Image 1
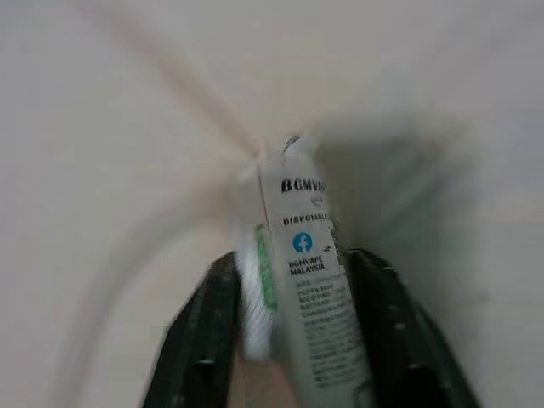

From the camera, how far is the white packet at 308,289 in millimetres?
approximately 78 mm
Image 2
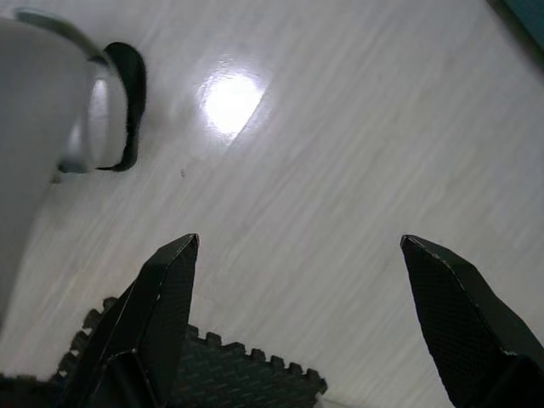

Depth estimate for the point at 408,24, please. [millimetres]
approximately 598 mm
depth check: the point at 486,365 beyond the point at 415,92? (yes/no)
no
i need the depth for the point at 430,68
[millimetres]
approximately 630 mm
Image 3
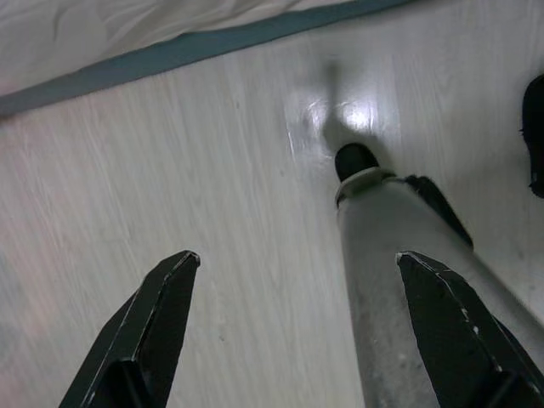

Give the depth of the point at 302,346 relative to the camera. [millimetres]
approximately 724 mm
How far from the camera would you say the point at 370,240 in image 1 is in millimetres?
approximately 100 mm
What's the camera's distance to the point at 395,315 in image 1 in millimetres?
approximately 71 mm
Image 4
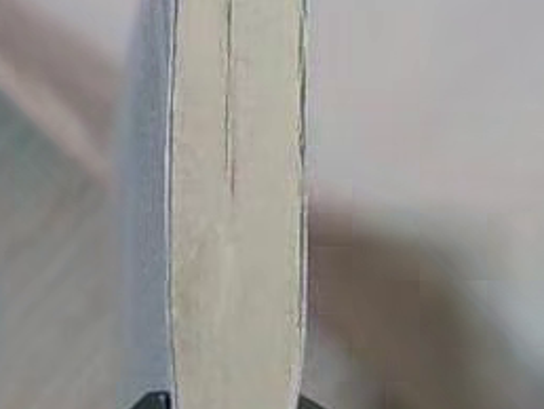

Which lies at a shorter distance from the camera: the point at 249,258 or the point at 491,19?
the point at 249,258
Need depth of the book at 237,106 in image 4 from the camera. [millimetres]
approximately 98 mm
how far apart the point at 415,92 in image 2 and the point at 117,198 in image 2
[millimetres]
approximately 568 mm
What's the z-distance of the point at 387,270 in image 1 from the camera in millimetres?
approximately 83 mm
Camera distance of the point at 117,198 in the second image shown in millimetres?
approximately 584 mm
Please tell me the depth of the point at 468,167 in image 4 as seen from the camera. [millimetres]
approximately 367 mm
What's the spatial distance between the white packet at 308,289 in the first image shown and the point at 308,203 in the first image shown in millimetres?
approximately 20 mm
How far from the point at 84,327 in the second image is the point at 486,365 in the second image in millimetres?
approximately 692 mm
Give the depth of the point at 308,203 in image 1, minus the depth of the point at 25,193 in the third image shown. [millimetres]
-671 mm
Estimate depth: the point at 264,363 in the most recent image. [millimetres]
approximately 88 mm
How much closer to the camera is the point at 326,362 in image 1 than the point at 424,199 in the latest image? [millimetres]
291 mm
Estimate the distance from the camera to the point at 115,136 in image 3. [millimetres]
approximately 667 mm
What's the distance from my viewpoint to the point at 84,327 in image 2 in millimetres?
approximately 615 mm
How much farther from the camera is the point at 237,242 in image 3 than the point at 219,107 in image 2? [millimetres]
98 mm
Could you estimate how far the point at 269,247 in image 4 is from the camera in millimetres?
approximately 93 mm
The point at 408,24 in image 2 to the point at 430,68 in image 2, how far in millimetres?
approximately 91 mm
